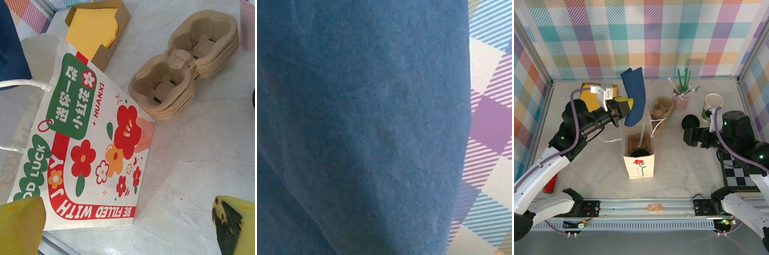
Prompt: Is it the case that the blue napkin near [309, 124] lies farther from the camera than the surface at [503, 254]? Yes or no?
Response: No

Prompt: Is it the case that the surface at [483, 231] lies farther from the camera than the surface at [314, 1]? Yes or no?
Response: Yes

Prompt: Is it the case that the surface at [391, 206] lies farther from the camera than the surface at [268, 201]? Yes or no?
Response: No

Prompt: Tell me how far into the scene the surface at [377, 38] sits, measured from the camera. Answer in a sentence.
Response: From the lens, the surface at [377, 38] is about 7.4 cm away.

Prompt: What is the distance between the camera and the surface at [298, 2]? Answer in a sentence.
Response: Measured from the camera, the surface at [298, 2] is 7.0 cm away.

